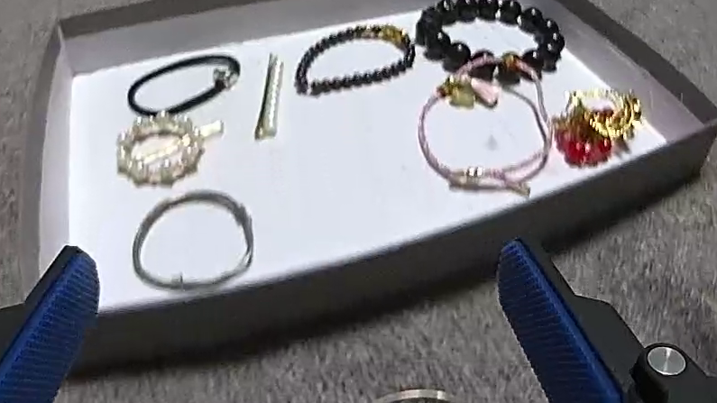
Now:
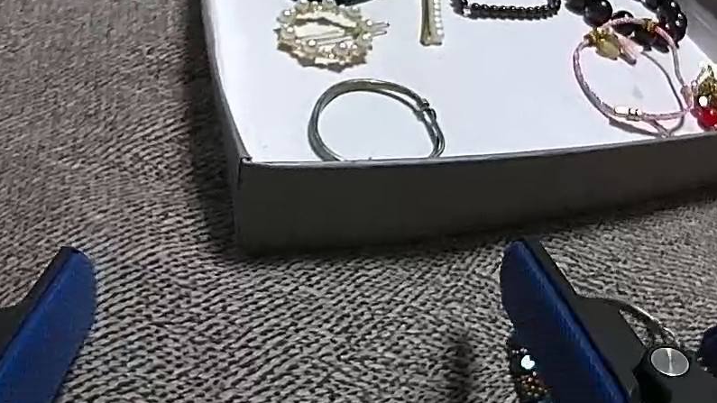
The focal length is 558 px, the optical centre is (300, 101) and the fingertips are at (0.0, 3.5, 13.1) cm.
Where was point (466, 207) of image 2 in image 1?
[259, 318]
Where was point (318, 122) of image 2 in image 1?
[141, 245]
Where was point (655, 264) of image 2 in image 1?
[477, 340]
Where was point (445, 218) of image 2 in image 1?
[241, 329]
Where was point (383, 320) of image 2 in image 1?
out of view
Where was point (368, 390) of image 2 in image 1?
out of view
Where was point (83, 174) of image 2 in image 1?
out of view
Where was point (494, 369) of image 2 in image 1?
out of view
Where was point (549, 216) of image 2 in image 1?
[353, 310]
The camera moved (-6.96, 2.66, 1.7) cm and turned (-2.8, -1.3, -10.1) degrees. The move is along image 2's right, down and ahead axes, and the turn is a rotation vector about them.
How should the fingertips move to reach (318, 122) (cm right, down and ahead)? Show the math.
In image 1: (141, 245)
Lens distortion: small
With the camera's turn undone = (141, 245) rotated by (2.8, 1.3, 10.1) degrees = (136, 187)
Shift in x = 136 − 318 = -182 px
Pixels from centre = 136 − 300 = -164 px
Depth = (focal length × move right − pixels from centre × move ahead) / shift = (558 × (-6.96) − (-164) × 1.7) / (-182) = (-3883.68 − (-278.8)) / (-182) = -3604.88 / (-182) = 19.8 cm
Right of the camera = (x − centre x) × depth / focal length = (318 − 300) × 19.8 / 558 = 0.6 cm
Down from the camera = (y − centre y) × depth / focal length = (122 − 101) × 19.8 / 558 = 0.7 cm
Offset = (right, down, depth) − fingertips = (0.6, 0.7, 19.8) − (0.0, 3.5, 13.1) = (0.6, -2.8, 6.7) cm
Between the fingers? no
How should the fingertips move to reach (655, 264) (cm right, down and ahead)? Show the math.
In image 1: (477, 340)
Lens distortion: too large to triangulate
Depth ≈ 15.3 cm
Right of the camera ≈ 11.9 cm
Down from the camera ≈ 5.5 cm
Offset = (right, down, depth) − fingertips = (11.9, 5.5, 15.3) − (0.0, 3.5, 13.1) = (11.9, 2.0, 2.2) cm
Between the fingers? no
